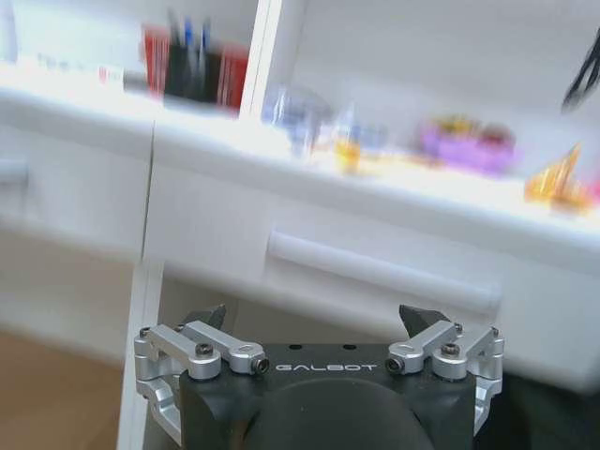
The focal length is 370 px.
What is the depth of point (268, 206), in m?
0.35
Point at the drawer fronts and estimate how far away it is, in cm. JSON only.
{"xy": [394, 272], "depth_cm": 34.3}
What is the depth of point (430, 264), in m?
0.34
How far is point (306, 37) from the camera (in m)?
0.74
